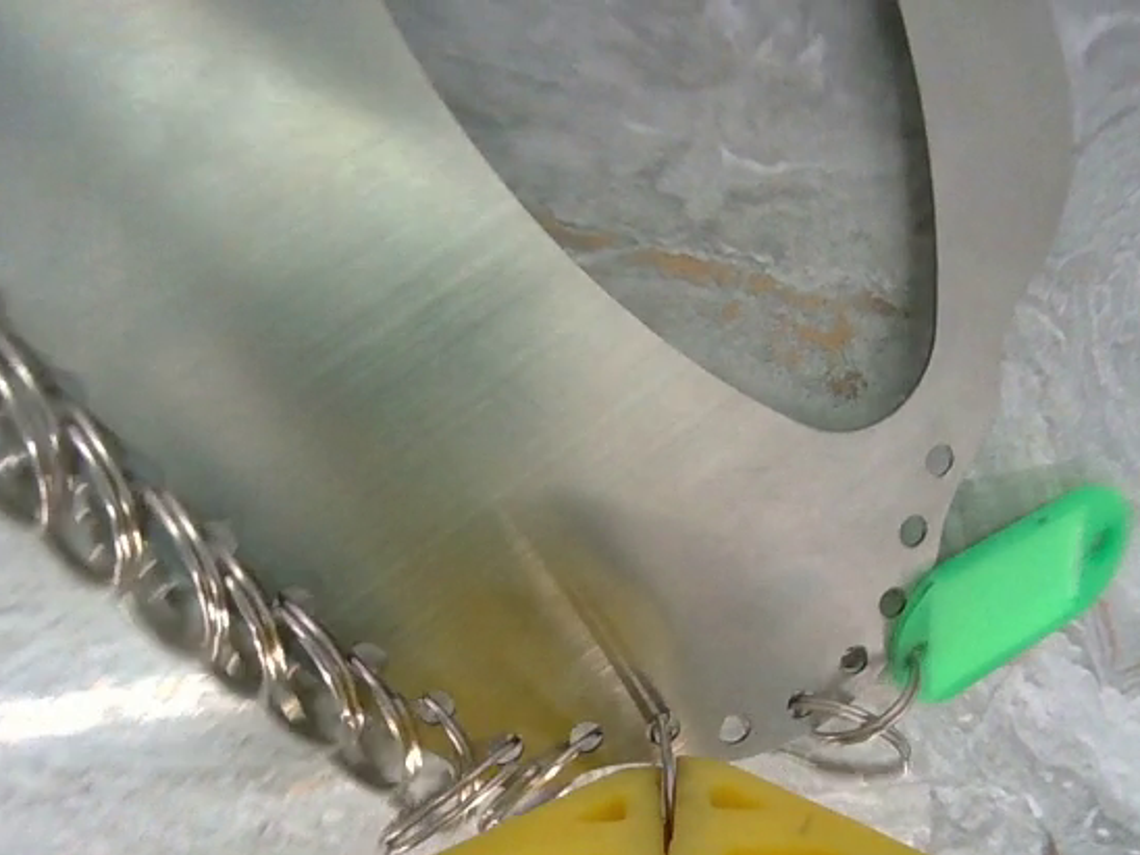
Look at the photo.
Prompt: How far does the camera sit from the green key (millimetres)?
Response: Around 119 millimeters

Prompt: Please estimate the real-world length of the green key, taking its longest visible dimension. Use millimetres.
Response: Around 45 millimeters

